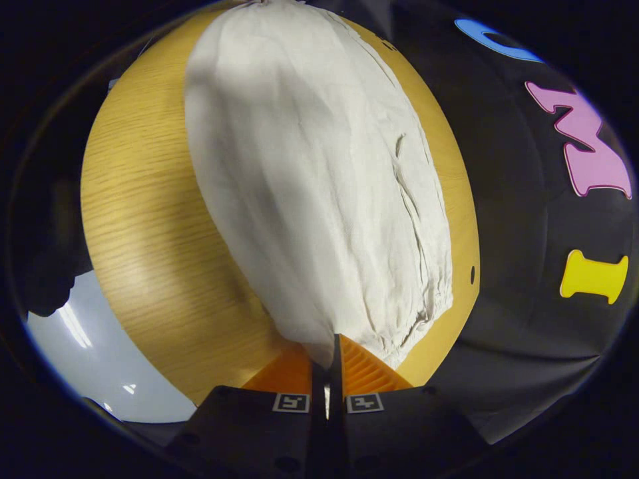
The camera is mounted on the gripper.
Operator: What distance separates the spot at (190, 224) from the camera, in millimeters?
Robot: 101 mm
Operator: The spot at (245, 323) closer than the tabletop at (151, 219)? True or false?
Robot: false
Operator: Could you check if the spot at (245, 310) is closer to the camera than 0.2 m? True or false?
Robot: true
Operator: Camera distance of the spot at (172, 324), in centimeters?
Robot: 8.8 cm
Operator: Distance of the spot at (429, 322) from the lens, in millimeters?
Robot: 224 mm
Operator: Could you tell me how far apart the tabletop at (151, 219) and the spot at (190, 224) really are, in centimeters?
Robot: 2.4 cm
